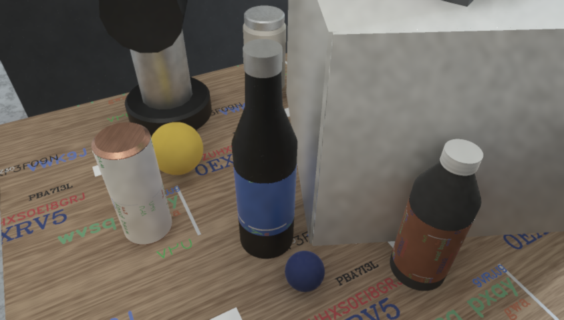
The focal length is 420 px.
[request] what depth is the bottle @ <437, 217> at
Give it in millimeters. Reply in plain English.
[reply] Roughly 355 mm from the viewpoint.
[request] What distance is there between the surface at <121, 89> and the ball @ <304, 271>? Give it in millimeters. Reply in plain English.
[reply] Looks like 838 mm.
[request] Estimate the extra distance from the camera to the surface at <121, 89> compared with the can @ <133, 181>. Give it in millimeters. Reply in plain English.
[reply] Around 666 mm deeper.
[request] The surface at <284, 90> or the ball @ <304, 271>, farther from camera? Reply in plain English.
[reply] The surface at <284, 90>, by depth.
